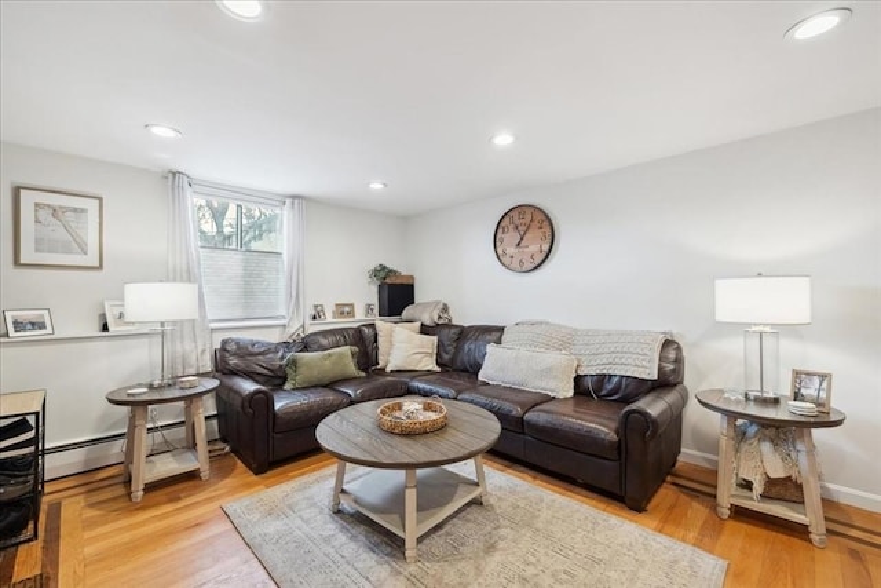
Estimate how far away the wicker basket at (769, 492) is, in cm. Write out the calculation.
Endpoints: (737, 483), (802, 493)
Physical size ≈ 36.2 cm
Size in pixels = √((802 - 737)² + (493 - 483)²) = 66 px
Focal length ≈ 370 px
Distance = focal length × physical size / size in pixels = 370 × 36.2 / 66 = 202.9 cm
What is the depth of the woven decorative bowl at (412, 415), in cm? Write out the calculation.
Endpoints: (376, 417), (447, 417)
Physical size ≈ 39.6 cm
Size in pixels = 447 - 376 = 71 px
Distance = focal length × physical size / size in pixels = 370 × 39.6 / 71 = 206.4 cm
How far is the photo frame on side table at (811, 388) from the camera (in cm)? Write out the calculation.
Endpoints: (820, 371), (820, 412)
Physical size ≈ 22.8 cm
Size in pixels = 412 - 371 = 41 px
Distance = focal length × physical size / size in pixels = 370 × 22.8 / 41 = 205.8 cm
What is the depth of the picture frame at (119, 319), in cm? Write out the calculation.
Endpoints: (106, 326), (138, 326)
Physical size ≈ 24.4 cm
Size in pixels = 138 - 106 = 32 px
Distance = focal length × physical size / size in pixels = 370 × 24.4 / 32 = 282.1 cm
